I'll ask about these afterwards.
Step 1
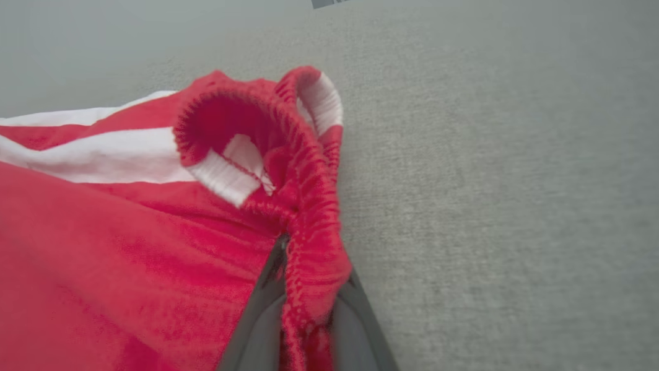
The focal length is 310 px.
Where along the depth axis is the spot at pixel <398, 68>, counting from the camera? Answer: 6.5 inches.
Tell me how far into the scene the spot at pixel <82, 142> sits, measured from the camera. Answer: 5.7 inches.
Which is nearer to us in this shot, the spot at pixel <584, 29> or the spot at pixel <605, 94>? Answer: The spot at pixel <605, 94>.
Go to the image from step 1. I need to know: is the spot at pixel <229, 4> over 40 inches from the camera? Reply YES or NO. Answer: NO.
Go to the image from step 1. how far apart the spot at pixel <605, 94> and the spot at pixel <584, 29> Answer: 2.1 inches.
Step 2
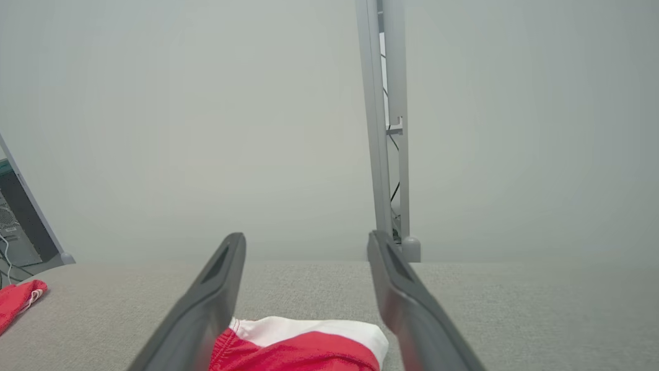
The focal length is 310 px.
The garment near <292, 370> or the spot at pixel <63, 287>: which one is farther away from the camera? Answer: The spot at pixel <63, 287>.
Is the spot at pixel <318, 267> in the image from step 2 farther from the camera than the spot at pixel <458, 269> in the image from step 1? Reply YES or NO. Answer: YES.
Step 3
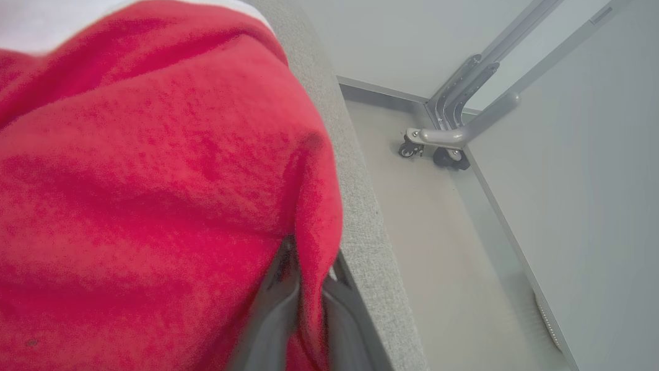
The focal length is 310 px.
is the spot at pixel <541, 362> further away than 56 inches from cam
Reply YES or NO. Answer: NO.
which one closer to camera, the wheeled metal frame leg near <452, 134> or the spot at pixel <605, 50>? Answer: The spot at pixel <605, 50>.
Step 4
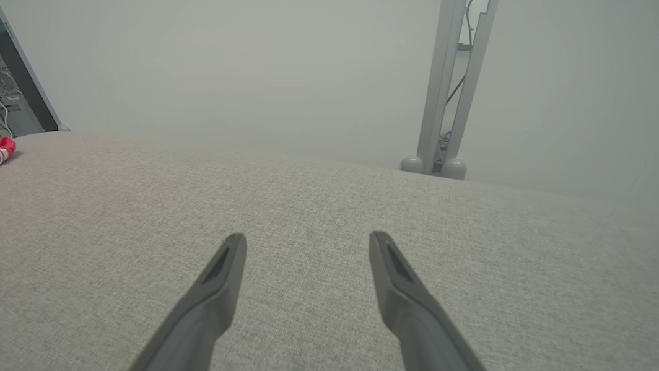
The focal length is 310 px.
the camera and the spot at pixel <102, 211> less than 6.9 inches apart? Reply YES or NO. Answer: NO.
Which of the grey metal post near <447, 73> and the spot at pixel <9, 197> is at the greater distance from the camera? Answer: The grey metal post near <447, 73>.
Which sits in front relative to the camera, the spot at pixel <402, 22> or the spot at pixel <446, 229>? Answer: The spot at pixel <446, 229>.
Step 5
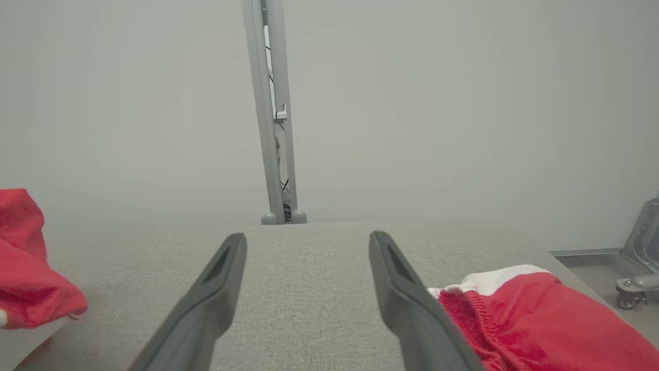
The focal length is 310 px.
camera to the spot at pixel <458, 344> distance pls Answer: 2.5 inches.
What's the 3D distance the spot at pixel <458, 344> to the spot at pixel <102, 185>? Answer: 34.0 inches.
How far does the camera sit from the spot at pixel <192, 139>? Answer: 27.1 inches.
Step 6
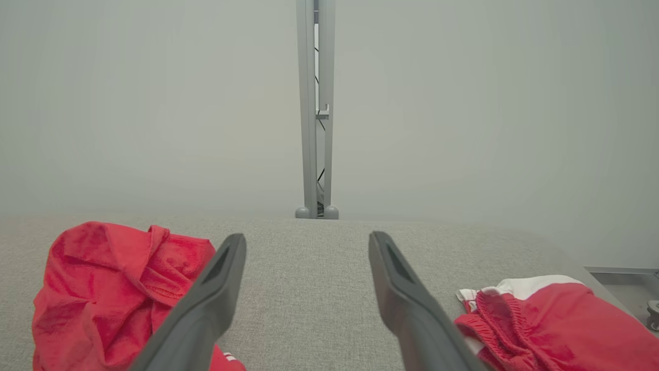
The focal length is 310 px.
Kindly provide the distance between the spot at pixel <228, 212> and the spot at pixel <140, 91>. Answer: 14.2 inches.
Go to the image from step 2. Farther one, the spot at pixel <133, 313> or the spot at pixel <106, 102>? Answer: The spot at pixel <106, 102>.
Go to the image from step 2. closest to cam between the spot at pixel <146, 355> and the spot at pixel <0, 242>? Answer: The spot at pixel <146, 355>.
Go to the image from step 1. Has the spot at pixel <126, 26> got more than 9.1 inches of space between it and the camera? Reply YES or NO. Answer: YES.
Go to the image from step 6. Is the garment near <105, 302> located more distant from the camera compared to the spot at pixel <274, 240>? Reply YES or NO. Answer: NO.
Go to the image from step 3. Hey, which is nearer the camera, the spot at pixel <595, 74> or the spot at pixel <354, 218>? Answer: The spot at pixel <354, 218>.
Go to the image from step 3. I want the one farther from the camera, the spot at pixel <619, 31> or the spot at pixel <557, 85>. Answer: The spot at pixel <557, 85>.
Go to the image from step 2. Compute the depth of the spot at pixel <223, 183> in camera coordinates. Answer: 28.0 inches.
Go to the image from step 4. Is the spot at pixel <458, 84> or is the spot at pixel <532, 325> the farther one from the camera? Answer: The spot at pixel <458, 84>.
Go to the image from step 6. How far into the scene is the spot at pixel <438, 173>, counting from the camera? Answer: 30.6 inches.
